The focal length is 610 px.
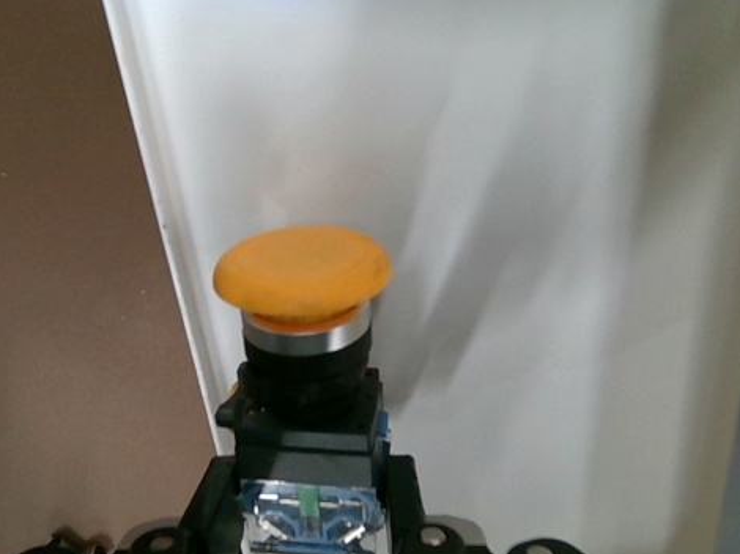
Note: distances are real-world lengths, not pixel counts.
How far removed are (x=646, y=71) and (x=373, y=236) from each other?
0.078 meters

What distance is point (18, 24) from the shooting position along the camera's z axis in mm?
322

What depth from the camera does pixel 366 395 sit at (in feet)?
0.492

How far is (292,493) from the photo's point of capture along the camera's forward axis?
0.477ft

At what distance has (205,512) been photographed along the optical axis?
0.426 ft

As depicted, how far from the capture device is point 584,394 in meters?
0.186

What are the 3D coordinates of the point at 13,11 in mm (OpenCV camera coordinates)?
(-194, -144, 319)

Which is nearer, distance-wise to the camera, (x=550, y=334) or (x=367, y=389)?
(x=367, y=389)

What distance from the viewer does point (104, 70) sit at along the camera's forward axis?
0.336 m

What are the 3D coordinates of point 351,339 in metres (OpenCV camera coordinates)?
(-0.004, 0.014, 0.136)

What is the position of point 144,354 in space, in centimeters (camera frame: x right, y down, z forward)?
(-15.7, 5.4, 41.9)

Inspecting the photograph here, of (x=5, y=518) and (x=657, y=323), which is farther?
(x=5, y=518)

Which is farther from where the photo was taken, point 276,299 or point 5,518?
point 5,518

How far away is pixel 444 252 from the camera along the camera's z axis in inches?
6.61

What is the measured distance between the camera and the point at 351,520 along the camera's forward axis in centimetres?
14.8

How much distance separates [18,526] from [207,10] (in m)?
0.492

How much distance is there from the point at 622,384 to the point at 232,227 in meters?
0.123

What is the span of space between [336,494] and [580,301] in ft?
0.279

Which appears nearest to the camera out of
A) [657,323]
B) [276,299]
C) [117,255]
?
[276,299]

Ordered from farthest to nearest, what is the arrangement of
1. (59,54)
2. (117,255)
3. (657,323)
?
(117,255), (59,54), (657,323)

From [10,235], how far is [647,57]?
373 millimetres

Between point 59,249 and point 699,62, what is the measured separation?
1.199ft

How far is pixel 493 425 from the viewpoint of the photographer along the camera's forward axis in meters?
0.192
